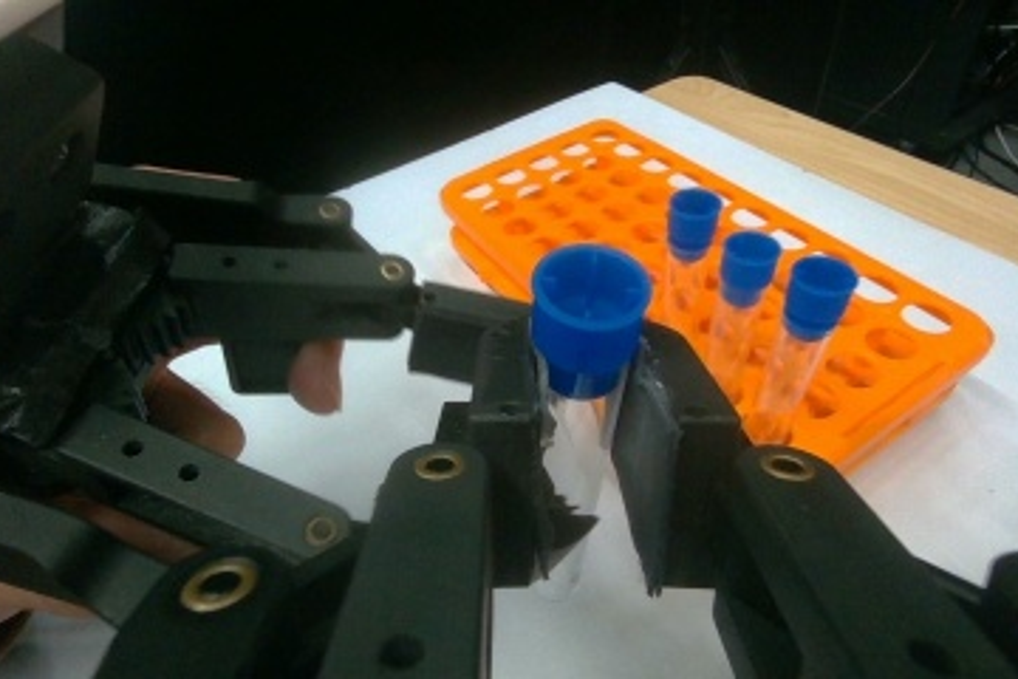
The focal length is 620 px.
Which horizontal direction does the blue cap at pixel (589, 278) take toward the blue-capped tube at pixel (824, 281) in this image, right or left? Return JSON.
=> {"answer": "right"}
Could you work out how the blue-capped tube at pixel (824, 281) must move to reach the orange rack at pixel (578, 190), in terms of the camera's left/right, up/down and forward/back? I need it in millimeters. A rough figure will do. Count right and down and forward as positive. Return JSON.
=> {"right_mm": -46, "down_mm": -64, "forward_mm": 173}
Does the blue cap at pixel (589, 278) have a width below 30 mm? Return JSON.
=> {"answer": true}
Thinking about the orange rack at pixel (578, 190), would the blue cap at pixel (589, 278) need to go farther away from the camera or closer to the camera to end up in the same spot? Return JSON.
=> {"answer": "farther"}
